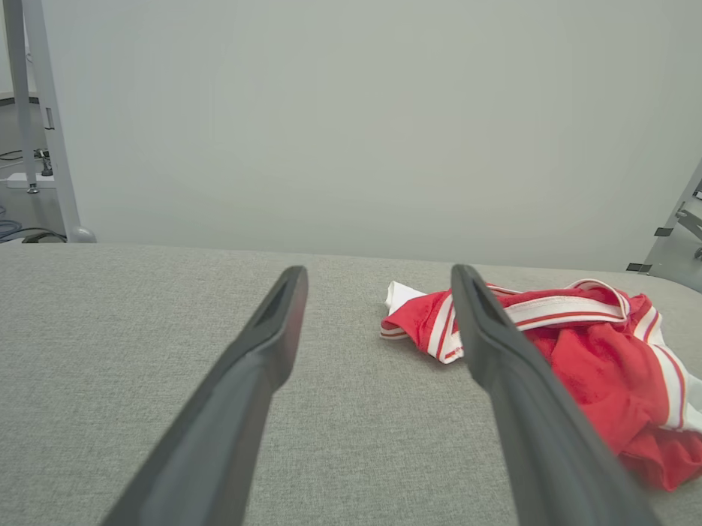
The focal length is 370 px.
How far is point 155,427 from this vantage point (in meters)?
0.236

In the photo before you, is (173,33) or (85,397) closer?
(85,397)

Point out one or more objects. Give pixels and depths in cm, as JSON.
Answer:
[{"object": "garment", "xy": [590, 355], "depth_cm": 27.0}]

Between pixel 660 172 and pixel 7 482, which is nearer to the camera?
pixel 7 482

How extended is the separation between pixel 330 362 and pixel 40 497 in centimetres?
18.9

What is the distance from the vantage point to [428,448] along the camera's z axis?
24.7cm

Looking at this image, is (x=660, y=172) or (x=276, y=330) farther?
(x=660, y=172)

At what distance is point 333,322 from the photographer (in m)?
0.347

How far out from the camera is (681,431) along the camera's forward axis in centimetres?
22.5

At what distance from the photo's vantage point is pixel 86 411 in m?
0.238

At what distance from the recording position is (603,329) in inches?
11.11

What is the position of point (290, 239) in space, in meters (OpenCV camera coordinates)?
(-0.118, -0.046, 0.718)

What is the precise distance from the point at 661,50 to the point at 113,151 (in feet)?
3.105

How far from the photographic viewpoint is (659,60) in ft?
1.919

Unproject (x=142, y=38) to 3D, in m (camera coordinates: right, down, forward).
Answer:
(-0.310, -0.334, 0.535)

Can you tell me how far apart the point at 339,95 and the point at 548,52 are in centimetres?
35.0

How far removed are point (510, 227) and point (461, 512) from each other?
0.622m

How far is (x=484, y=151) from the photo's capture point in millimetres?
651
